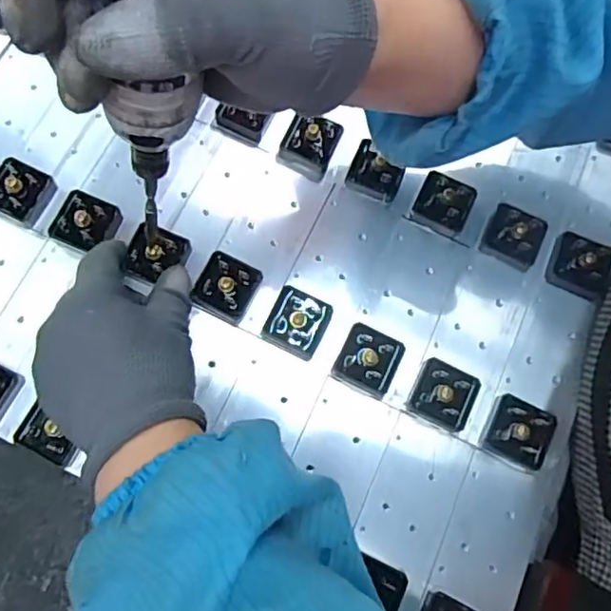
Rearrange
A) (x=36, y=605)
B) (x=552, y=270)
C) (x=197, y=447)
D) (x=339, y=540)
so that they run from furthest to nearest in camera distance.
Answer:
(x=552, y=270) → (x=36, y=605) → (x=339, y=540) → (x=197, y=447)

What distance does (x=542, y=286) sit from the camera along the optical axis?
40.6 cm

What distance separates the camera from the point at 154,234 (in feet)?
1.204

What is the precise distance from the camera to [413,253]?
1.343 feet

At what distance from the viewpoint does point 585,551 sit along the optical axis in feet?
1.240

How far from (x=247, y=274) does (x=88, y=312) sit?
0.111m

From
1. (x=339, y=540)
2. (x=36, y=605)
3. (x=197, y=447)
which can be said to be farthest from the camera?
(x=36, y=605)

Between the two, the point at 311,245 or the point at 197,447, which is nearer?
the point at 197,447

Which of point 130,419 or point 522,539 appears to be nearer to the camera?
point 130,419

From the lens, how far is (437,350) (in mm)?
393

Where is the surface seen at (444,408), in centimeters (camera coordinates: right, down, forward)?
(8.4, 6.2, 37.2)

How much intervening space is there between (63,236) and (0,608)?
22.4 centimetres

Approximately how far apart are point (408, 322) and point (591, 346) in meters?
0.120

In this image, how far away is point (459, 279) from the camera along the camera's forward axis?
407 millimetres

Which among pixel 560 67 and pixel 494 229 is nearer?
pixel 560 67

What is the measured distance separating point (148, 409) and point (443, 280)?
21.8 centimetres

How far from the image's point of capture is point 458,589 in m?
0.356

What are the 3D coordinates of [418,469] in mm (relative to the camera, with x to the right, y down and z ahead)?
(68, 99, 375)

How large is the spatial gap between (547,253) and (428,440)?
150 millimetres

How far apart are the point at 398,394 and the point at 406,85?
0.633 feet

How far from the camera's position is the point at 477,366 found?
394 millimetres

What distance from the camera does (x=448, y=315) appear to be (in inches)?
15.73

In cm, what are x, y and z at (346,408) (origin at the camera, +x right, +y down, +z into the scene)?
(2.5, 6.3, 38.1)
